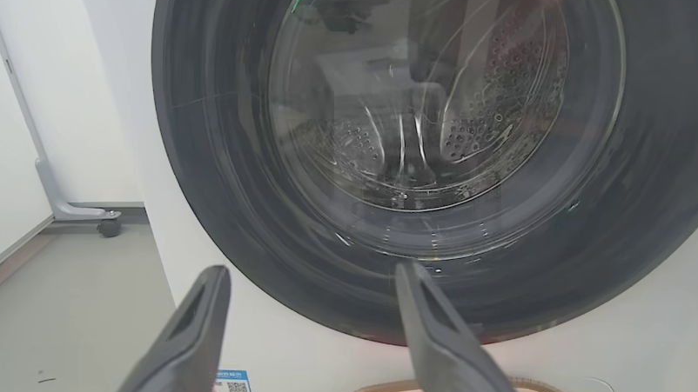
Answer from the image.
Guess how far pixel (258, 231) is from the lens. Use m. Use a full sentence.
Along the camera's viewing axis, pixel (258, 231) is 0.42 m out.
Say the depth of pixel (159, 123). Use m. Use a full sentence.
The distance between the camera and pixel (159, 123) comes out to 0.37 m.
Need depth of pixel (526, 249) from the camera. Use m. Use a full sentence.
The z-distance from the camera to pixel (526, 249) is 0.42 m.
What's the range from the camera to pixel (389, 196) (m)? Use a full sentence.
Measured from the camera, pixel (389, 196) is 0.45 m away.
